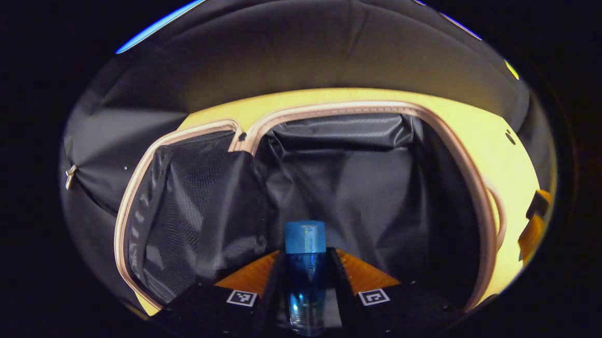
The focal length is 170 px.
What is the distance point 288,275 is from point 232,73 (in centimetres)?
39.9

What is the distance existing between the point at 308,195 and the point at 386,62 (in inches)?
12.37

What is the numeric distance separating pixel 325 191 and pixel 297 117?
0.106 meters

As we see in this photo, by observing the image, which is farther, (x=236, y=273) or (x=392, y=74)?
(x=392, y=74)

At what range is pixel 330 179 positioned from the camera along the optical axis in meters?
0.195

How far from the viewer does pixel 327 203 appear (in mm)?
179

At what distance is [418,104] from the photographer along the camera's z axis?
0.150 metres

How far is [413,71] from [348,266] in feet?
1.290

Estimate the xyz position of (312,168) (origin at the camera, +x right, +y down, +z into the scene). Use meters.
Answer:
(0.015, -0.001, 0.208)

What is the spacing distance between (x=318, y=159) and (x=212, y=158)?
13.5cm

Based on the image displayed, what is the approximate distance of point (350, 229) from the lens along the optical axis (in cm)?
16.0

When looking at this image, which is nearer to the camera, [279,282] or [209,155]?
[279,282]

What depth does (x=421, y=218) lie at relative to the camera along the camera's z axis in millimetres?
139

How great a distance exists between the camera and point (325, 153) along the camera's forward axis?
21.6 cm

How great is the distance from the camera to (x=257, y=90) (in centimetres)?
36.0

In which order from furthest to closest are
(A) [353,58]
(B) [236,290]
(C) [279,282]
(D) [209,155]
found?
(A) [353,58] > (D) [209,155] > (C) [279,282] > (B) [236,290]

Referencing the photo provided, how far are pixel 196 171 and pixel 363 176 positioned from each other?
0.205m

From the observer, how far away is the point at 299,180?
0.668ft

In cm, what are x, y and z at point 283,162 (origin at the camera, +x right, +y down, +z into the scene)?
(-2.4, -1.1, 22.2)

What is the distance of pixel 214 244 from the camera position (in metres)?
0.100

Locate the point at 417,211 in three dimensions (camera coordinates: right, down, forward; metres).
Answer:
(0.129, 0.052, 0.146)

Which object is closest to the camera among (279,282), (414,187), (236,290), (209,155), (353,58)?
(236,290)

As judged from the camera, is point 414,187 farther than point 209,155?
No
